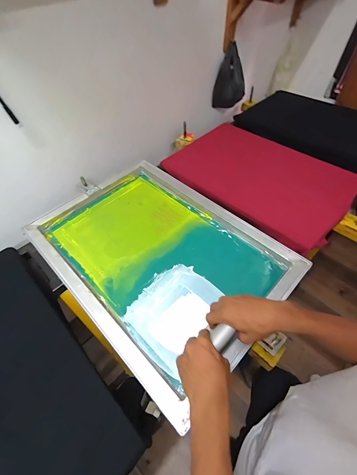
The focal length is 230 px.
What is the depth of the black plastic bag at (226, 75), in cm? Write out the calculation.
Endpoints: (235, 41), (226, 108)
Real size ~ 32.1 cm
Size in pixels = sqrt((235 - 226)**2 + (108 - 41)**2) = 68 px
Distance from the camera = focal length * real size / size in pixels = 230 * 32.1 / 68 = 108.6 cm
